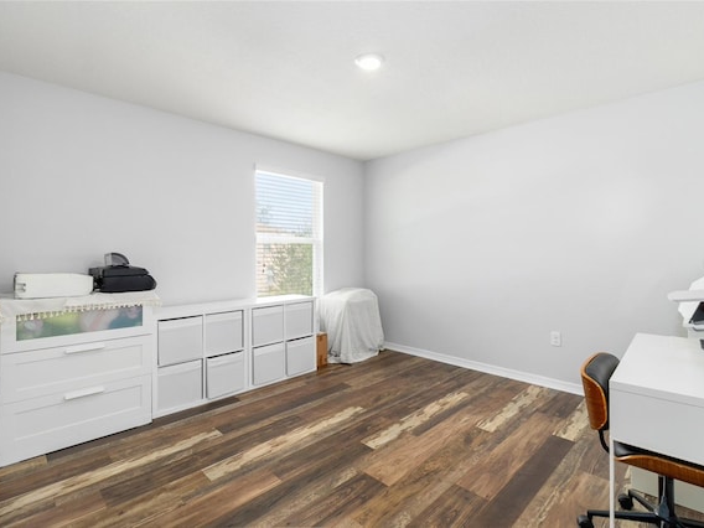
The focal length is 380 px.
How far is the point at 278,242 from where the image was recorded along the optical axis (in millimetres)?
4134

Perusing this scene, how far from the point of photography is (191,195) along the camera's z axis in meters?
3.41

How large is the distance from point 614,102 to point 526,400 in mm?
2530

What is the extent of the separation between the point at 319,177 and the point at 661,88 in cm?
317

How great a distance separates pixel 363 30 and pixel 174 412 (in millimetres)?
2958

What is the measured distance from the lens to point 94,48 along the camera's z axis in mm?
2251

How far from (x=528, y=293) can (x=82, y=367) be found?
3637 millimetres

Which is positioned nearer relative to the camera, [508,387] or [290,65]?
[290,65]

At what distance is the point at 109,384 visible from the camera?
8.40 feet

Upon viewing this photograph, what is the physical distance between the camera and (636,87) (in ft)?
9.12

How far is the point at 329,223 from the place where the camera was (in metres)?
4.62

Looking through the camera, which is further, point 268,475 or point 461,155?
point 461,155

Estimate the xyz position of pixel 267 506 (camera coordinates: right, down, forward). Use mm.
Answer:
(-419, 1197, 1859)

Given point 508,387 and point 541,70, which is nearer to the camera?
point 541,70

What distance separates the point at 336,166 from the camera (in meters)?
4.69

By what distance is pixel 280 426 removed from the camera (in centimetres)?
269

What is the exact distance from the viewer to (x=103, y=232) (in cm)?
293

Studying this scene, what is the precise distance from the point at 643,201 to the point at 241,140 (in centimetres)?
355

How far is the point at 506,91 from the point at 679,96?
1.25 meters

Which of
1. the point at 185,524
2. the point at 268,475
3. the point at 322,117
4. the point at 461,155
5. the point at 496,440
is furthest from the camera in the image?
the point at 461,155

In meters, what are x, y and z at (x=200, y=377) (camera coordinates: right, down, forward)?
(-1.24, 0.92, 3.06)

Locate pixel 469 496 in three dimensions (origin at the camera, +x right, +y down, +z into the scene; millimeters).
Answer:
(601, 1192, 1934)

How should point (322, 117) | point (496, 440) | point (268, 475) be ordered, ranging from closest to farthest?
point (268, 475), point (496, 440), point (322, 117)
